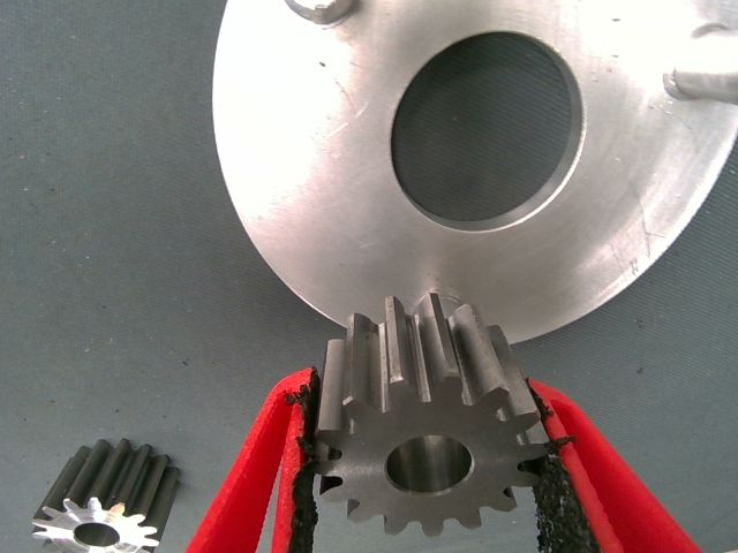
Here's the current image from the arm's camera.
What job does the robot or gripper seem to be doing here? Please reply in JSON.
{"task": "placing a gear onto a pin of the round metal plate", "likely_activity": "gear assembly"}
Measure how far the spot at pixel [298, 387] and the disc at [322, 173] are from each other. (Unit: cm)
Measured point to point, the spot at pixel [298, 387] and the disc at [322, 173] are 5.6 centimeters apart.
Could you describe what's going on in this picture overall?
A gripper with red fingers and black, worn-looking pads is holding a toothed metal gear with a hole through its middle. Beyond it, a round silver plate with a large central hole and upright pins rests on a dark grey-green surface. Another toothed gear sits in the lower left corner.
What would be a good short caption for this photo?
Red gripper holding a metal gear
